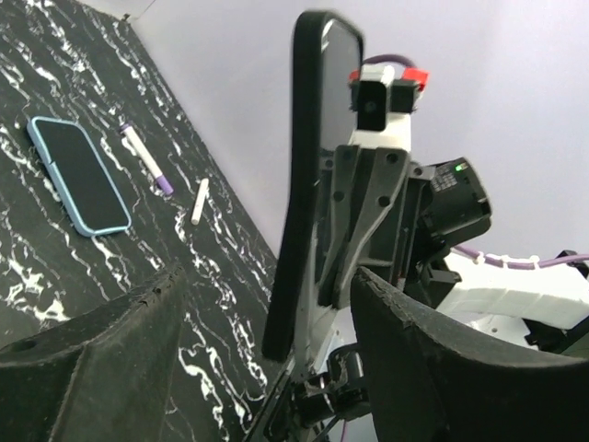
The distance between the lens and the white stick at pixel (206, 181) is 715 millimetres.
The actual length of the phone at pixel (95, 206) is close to 155 millimetres.
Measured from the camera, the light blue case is 427 millimetres away.
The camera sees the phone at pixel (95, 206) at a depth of 453 millimetres.
